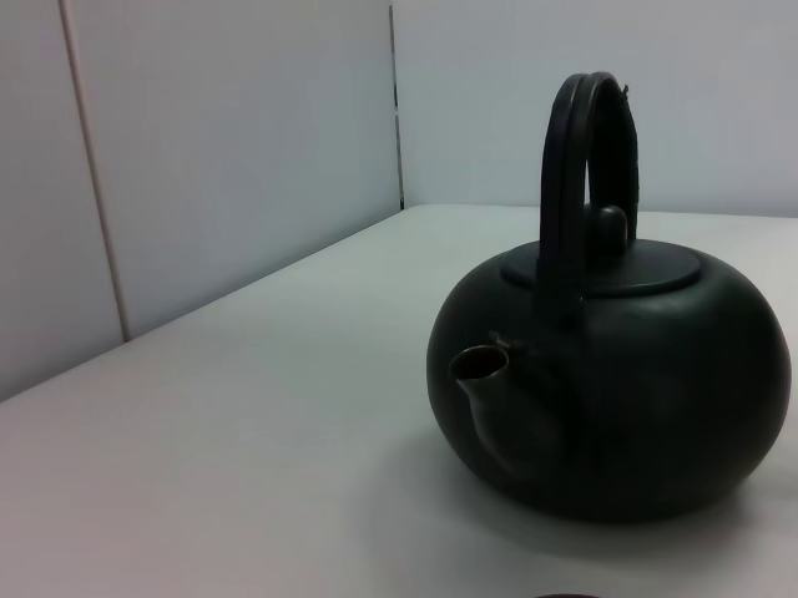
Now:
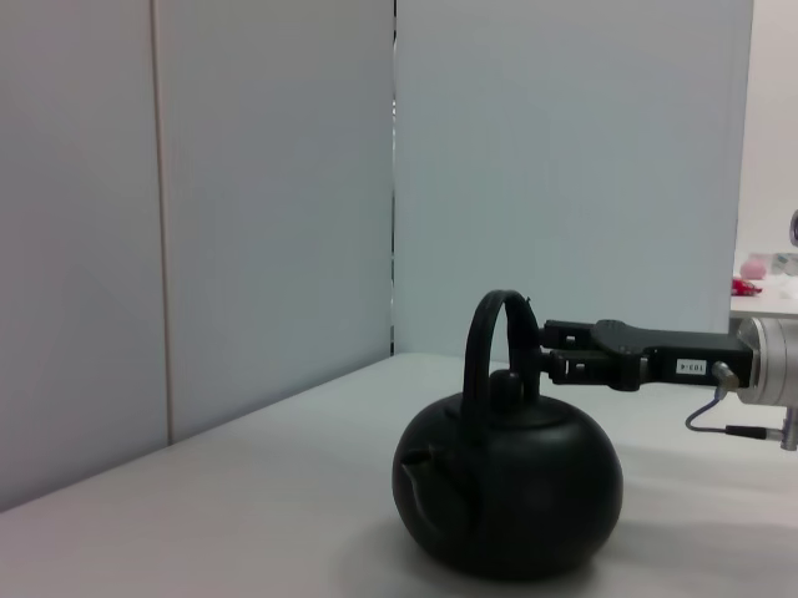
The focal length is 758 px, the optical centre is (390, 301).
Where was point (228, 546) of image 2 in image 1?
[199, 489]
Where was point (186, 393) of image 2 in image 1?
[141, 274]
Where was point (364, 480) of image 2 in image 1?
[384, 373]
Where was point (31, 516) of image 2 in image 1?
out of view
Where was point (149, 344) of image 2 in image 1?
[75, 213]
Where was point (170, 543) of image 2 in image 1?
[115, 491]
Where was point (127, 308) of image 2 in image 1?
[34, 163]
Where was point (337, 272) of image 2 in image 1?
[326, 107]
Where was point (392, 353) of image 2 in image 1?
[402, 207]
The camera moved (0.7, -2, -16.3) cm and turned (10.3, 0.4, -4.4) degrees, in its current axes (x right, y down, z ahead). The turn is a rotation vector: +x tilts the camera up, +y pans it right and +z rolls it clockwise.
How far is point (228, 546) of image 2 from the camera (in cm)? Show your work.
In image 1: (199, 489)
Lens distortion: small
With the camera's turn undone = (199, 489) rotated by (-10.3, -0.4, 4.4) degrees = (161, 626)
Parallax in y = 626 - 546 = 80 px
Pixels from centre = 626 - 301 = 325 px
Depth = (focal length * move down - pixels from centre * move ahead) / parallax = (758 * (-2) - 325 * (-16.3)) / 80 = (-1516 - (-5297.5)) / 80 = 3781.5 / 80 = 47.3 cm
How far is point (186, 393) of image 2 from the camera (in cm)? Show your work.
In image 1: (141, 274)
Lens distortion: small
With the camera's turn undone = (141, 274) rotated by (-10.3, -0.4, 4.4) degrees = (131, 391)
Parallax in x = 131 - 186 = -55 px
Pixels from centre = 131 - 390 = -259 px
Depth = (focal length * move right - pixels from centre * move ahead) / parallax = (758 * 0.7 - (-259) * (-16.3)) / (-55) = (530.6 - 4221.7) / (-55) = -3691.1 / (-55) = 67.1 cm
